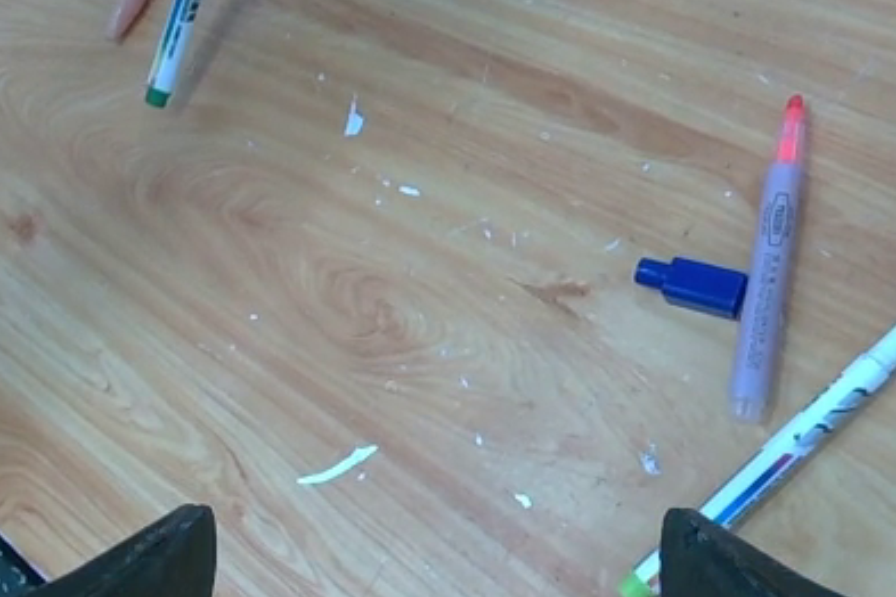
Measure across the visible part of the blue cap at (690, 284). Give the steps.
Physical size ~ 3.4 cm
Edges: (637, 271), (743, 297)
Size in pixels = sqrt((743 - 637)**2 + (297 - 271)**2) = 109 px
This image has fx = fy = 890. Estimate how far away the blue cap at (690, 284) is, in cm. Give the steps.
Distance from the camera = focal length * physical size / size in pixels = 890 * 3.4 / 109 = 27.8 cm
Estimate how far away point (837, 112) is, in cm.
27.8
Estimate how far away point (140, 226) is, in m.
0.383
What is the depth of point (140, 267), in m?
0.379
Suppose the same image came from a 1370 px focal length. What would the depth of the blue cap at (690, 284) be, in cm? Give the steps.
Distance from the camera = focal length * physical size / size in pixels = 1370 * 3.4 / 109 = 42.7 cm
